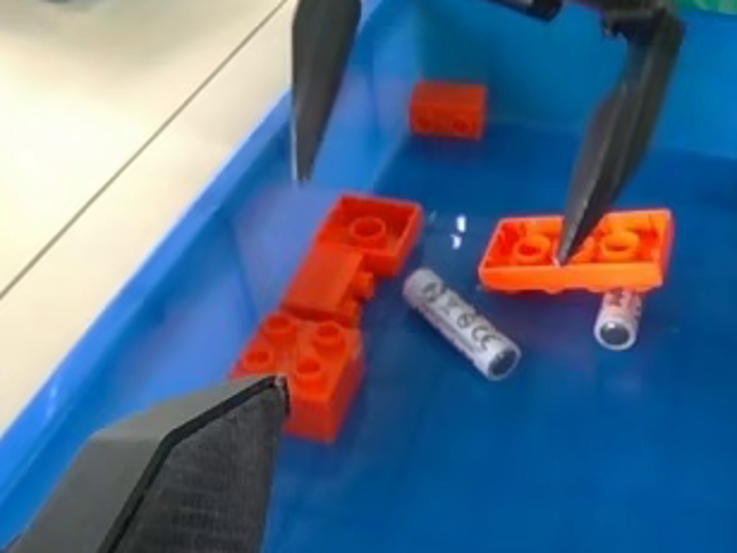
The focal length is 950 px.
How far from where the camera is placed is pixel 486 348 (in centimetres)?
28.6

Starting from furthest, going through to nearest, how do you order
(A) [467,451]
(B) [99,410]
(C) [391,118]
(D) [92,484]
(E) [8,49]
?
(E) [8,49] → (C) [391,118] → (A) [467,451] → (B) [99,410] → (D) [92,484]

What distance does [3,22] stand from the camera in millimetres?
515

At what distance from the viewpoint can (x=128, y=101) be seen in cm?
45.8

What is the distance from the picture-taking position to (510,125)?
1.323 ft

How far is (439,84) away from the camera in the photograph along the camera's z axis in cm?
40.5

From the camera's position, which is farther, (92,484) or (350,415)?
(350,415)

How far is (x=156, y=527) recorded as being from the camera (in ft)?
0.235

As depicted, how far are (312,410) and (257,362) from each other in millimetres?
23

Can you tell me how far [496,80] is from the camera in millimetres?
398

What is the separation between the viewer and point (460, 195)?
0.367 m

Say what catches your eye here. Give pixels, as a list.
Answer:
- orange brick (577, 247)

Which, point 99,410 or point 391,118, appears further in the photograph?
point 391,118

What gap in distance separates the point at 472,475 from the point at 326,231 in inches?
4.26

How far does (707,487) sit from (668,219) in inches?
3.73

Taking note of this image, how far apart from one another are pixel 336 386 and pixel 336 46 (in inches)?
3.72

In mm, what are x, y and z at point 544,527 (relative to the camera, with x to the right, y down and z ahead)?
(47, 68, 249)

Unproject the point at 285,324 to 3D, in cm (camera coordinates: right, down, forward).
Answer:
(-2.4, 1.5, 29.1)
